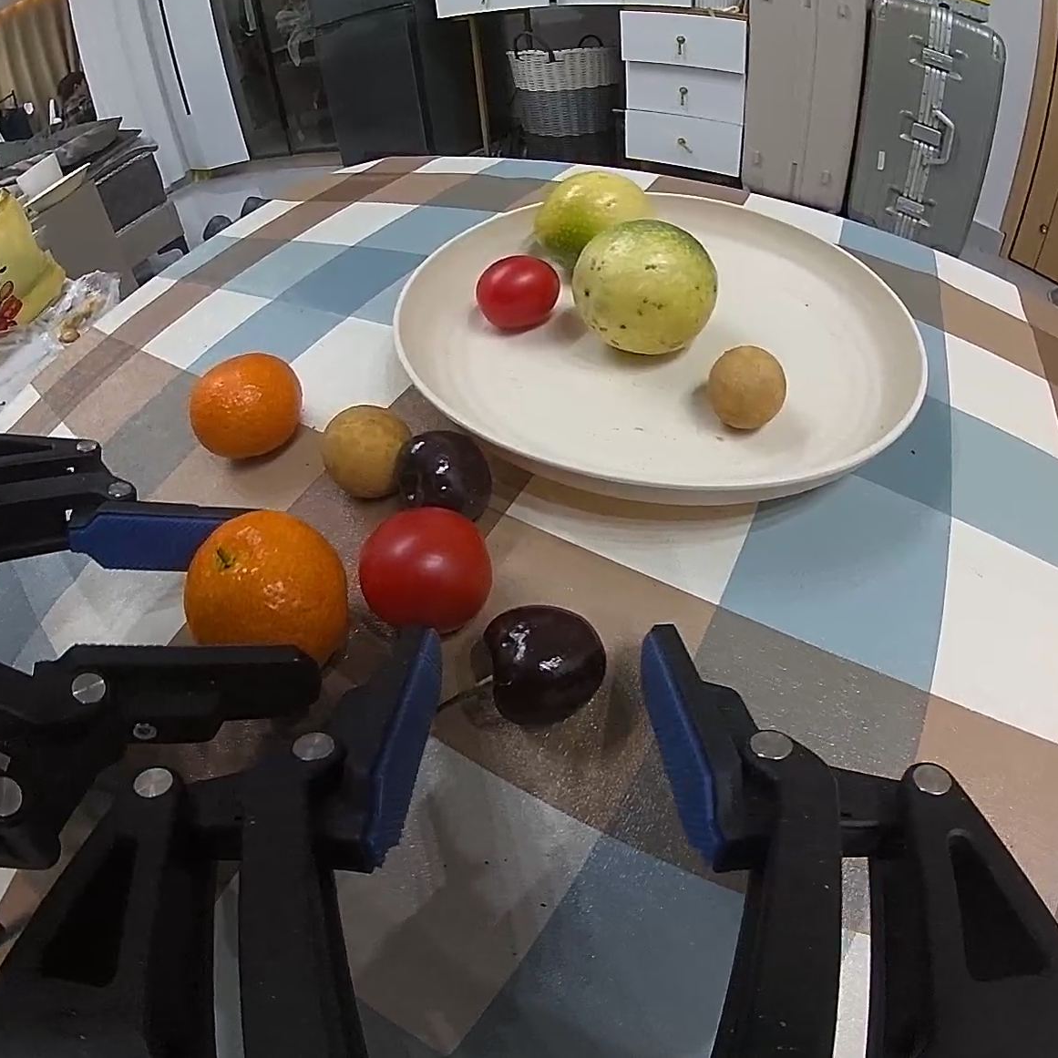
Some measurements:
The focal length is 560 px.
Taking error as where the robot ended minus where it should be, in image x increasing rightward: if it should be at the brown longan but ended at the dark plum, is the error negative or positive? Positive.
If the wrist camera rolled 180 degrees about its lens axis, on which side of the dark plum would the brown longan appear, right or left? Right.
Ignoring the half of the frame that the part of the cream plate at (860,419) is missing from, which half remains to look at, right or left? Right.
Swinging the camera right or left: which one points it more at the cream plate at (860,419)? Right.
